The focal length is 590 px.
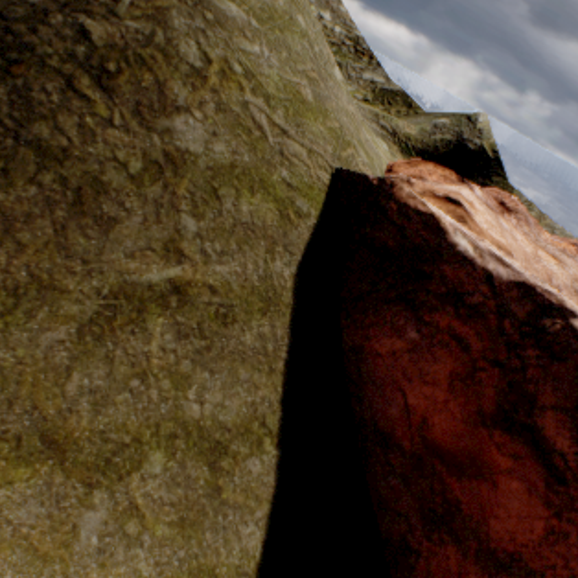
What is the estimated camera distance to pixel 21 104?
1592cm

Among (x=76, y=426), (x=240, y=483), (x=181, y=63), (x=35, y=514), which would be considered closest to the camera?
(x=35, y=514)

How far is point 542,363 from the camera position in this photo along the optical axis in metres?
15.8

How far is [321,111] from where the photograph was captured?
21445mm

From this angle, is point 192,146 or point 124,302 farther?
point 192,146

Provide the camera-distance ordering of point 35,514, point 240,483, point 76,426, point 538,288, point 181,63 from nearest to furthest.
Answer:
point 35,514, point 76,426, point 240,483, point 538,288, point 181,63

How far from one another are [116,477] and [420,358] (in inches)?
352

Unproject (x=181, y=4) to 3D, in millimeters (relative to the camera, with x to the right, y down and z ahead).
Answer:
(-3240, -8751, 18976)

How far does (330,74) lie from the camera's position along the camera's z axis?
23.4m

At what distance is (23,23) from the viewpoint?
17164 millimetres

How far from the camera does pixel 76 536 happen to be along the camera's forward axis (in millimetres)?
12411

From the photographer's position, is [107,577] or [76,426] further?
[76,426]

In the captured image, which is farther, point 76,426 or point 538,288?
point 538,288

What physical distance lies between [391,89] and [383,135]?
12.2 metres

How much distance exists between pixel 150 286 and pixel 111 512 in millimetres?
5556

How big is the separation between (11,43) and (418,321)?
44.8 feet

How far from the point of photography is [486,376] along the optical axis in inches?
651

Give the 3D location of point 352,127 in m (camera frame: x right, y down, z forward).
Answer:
(2.59, -6.30, 23.40)

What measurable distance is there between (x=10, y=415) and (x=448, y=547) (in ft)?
38.3

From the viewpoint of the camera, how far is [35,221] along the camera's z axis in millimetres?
14720

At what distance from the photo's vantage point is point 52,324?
1399 cm

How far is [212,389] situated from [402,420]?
18.8 ft

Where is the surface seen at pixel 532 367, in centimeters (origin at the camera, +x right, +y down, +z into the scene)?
(688, 221, 1598)
